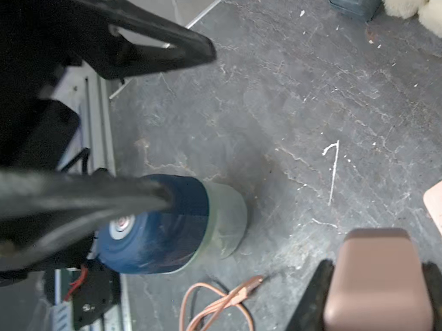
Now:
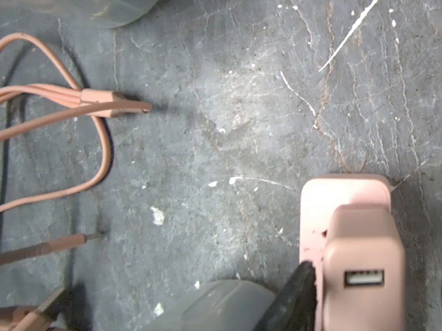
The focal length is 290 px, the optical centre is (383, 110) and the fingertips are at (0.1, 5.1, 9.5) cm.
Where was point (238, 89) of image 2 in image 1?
[297, 241]
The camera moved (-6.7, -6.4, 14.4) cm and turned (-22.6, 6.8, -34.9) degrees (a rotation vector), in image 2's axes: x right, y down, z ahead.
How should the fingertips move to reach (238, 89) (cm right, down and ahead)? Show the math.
Same point in image 1: (297, 241)
Lens distortion: small, but non-square pixels can throw off triangulation
Depth by eye ~ 17.2 cm
Right of the camera = (x - centre x) * depth / focal length = (238 - 383) * 17.2 / 290 = -8.6 cm
Down from the camera = (y - centre y) * depth / focal length = (89 - 110) * 17.2 / 290 = -1.2 cm
From the fingertips = (right, down, depth) - fingertips = (-8.6, -1.2, 17.2) - (0.1, 5.1, 9.5) = (-8.7, -6.3, 7.7) cm
Between the fingers? no
